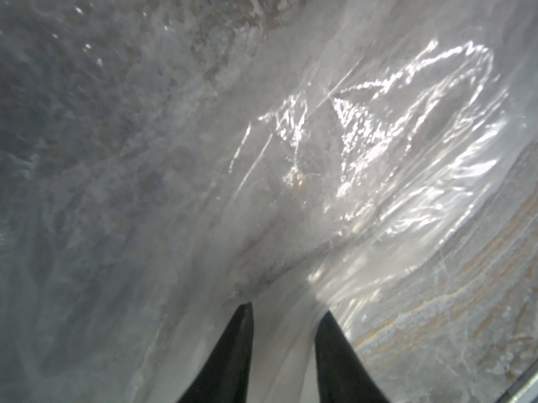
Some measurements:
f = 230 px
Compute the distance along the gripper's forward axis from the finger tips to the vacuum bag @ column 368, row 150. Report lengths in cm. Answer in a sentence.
The axial distance from the jaws to the vacuum bag @ column 368, row 150 is 2.8 centimeters.

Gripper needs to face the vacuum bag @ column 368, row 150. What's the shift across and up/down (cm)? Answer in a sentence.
To line the gripper up with the vacuum bag @ column 368, row 150, it should move 3.4 centimeters right and 6.1 centimeters up.

